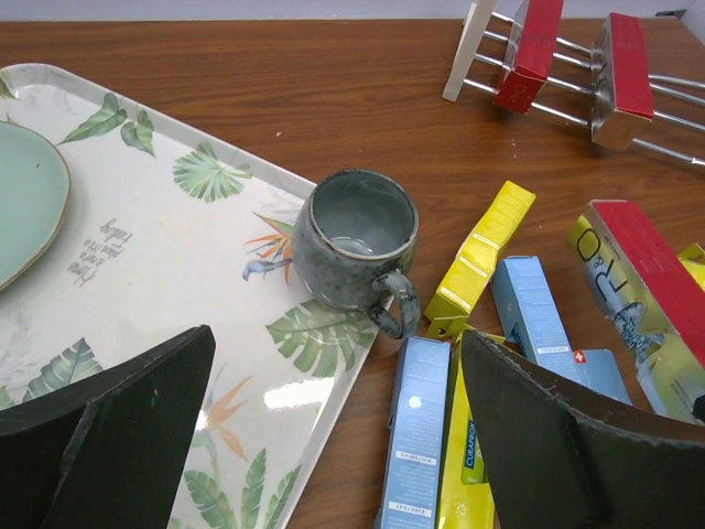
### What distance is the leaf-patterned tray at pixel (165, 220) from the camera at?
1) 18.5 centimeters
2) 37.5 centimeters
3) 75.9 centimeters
2

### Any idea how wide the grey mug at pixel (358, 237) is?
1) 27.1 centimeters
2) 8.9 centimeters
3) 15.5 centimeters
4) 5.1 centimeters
2

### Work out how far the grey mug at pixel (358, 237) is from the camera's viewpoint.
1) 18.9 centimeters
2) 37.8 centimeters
2

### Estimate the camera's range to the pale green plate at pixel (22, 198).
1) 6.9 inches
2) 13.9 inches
2

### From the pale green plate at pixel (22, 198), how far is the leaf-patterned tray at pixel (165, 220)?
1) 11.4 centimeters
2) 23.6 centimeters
1

